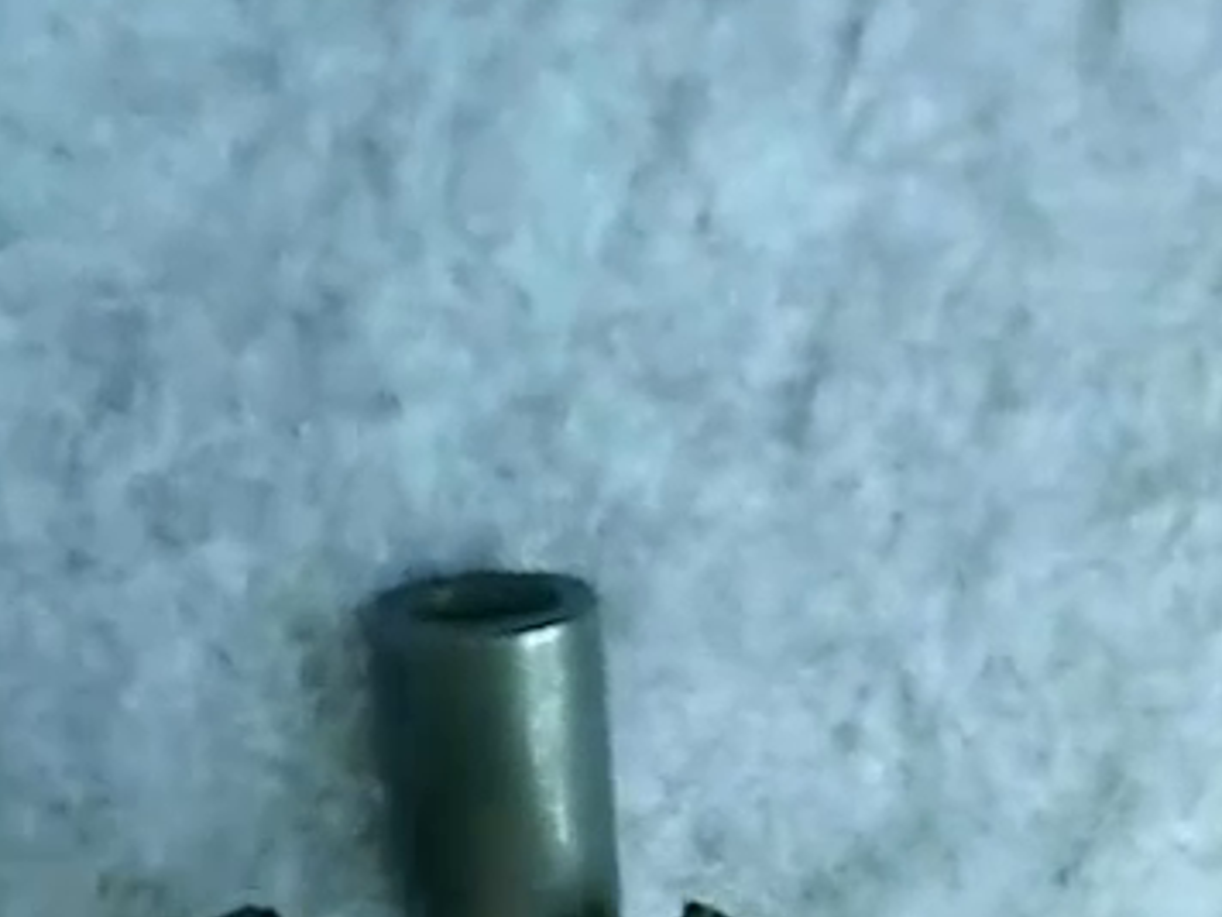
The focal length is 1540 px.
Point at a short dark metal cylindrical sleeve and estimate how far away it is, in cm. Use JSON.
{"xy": [489, 685], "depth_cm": 11.3}
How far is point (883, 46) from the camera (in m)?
0.125
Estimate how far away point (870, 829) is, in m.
0.146
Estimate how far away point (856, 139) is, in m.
0.127
